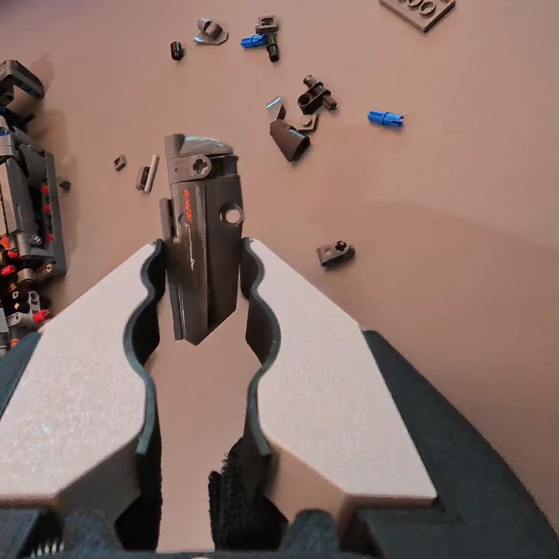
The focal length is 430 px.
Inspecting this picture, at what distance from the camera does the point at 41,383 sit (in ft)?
0.240

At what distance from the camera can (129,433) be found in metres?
0.067

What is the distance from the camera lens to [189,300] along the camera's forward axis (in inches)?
5.49

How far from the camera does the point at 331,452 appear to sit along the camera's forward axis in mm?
70

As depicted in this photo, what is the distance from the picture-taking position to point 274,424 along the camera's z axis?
7.3 cm

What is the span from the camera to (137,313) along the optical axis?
94 millimetres

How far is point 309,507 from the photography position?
67 mm

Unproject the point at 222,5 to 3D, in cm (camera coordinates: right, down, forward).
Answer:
(-3.9, -16.8, 26.7)

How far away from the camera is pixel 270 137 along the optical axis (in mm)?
233

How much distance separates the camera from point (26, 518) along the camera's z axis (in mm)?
53
